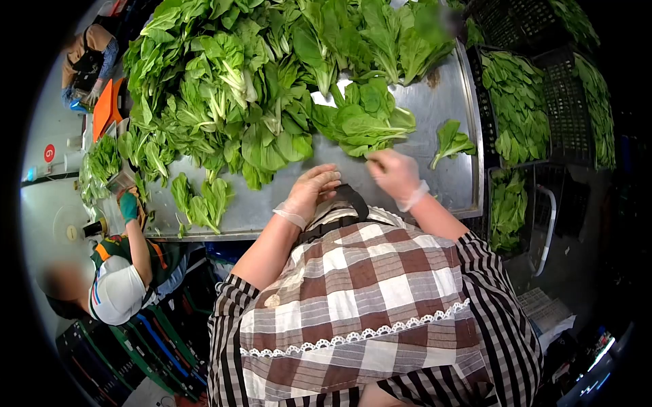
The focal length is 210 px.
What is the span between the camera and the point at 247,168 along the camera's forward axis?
49.6 centimetres

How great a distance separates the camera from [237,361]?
149 mm

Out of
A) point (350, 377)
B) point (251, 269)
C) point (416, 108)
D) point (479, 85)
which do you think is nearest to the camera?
point (350, 377)

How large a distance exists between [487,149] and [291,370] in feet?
2.714

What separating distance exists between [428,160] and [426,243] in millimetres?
321

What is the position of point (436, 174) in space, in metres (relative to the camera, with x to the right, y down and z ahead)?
(0.252, -0.080, 0.483)

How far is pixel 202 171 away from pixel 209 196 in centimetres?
8.7

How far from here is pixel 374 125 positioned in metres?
0.444

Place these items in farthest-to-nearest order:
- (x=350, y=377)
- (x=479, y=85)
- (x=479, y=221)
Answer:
(x=479, y=221) → (x=479, y=85) → (x=350, y=377)

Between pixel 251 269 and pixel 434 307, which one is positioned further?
pixel 251 269

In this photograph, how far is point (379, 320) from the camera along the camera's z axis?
0.589ft

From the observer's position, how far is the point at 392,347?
0.154 metres

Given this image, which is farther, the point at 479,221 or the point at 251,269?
the point at 479,221

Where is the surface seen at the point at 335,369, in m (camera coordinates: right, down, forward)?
(-0.002, 0.143, 0.140)

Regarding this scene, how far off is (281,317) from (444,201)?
1.555 ft

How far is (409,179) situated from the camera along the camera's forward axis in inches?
14.80

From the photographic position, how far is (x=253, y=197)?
0.550m

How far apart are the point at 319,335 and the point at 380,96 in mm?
461

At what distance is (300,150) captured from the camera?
45.1 cm

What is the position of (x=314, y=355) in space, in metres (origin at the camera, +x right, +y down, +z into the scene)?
(-0.022, 0.139, 0.156)

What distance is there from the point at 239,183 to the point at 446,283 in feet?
1.820

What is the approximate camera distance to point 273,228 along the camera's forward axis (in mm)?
362

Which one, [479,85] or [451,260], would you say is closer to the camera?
[451,260]
